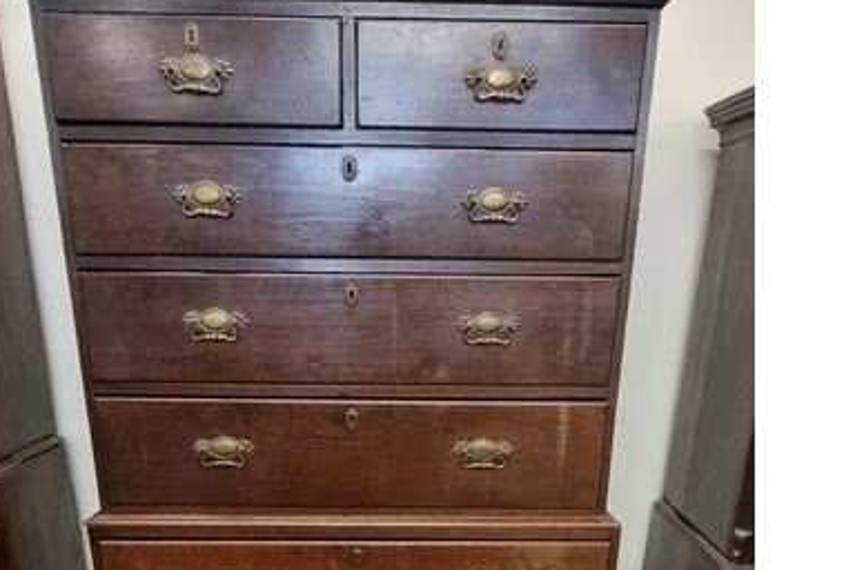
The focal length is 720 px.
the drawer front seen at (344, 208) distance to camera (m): 1.25
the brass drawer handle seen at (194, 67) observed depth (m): 1.19
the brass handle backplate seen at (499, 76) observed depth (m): 1.19
